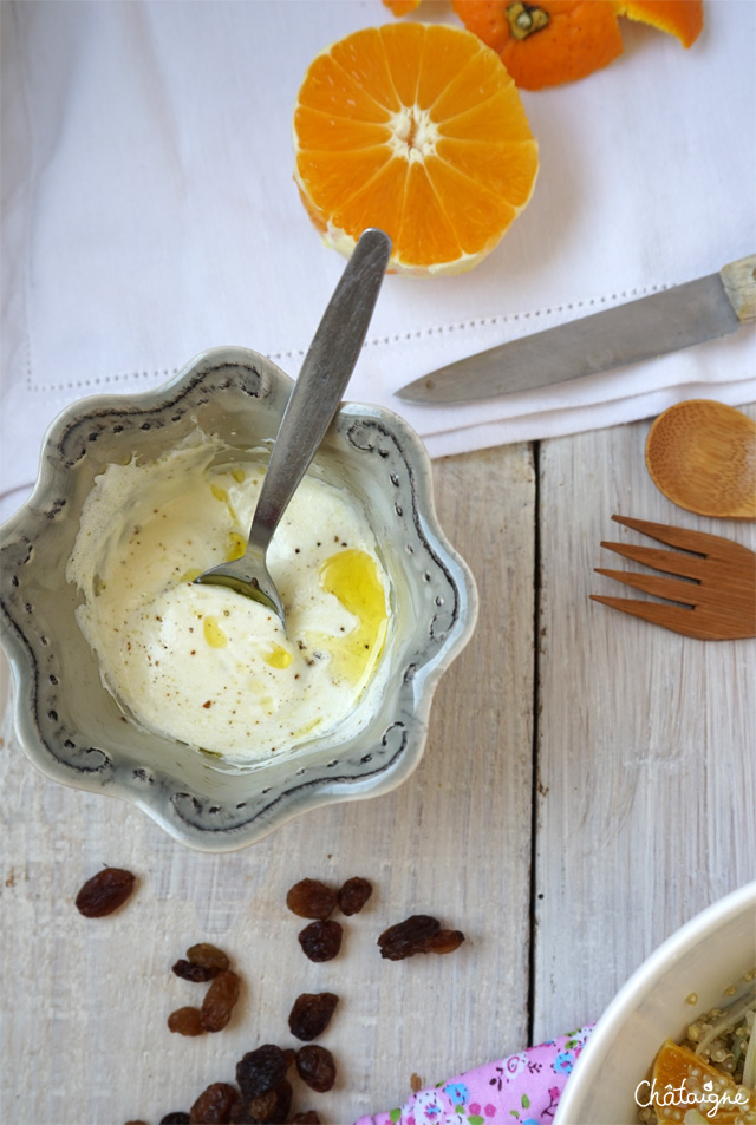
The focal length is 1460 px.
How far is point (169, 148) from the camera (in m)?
0.482
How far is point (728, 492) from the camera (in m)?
0.471
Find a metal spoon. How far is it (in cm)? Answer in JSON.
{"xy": [308, 414], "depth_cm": 38.9}
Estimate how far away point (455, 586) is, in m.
0.386
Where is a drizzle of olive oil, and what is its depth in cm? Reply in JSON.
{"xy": [363, 606], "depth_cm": 43.6}
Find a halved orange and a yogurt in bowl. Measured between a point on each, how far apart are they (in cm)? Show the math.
Halved orange: at (412, 145), depth ≈ 44.9 cm
Yogurt in bowl: at (217, 627), depth ≈ 42.9 cm
Difference in the image plane ≈ 15.8 cm
Depth difference = 44.9 − 42.9 = 2.0 cm
Total distance = √(difference in the image plane² + depth difference²) = √(15.8² + 2.0²) = 15.9 cm
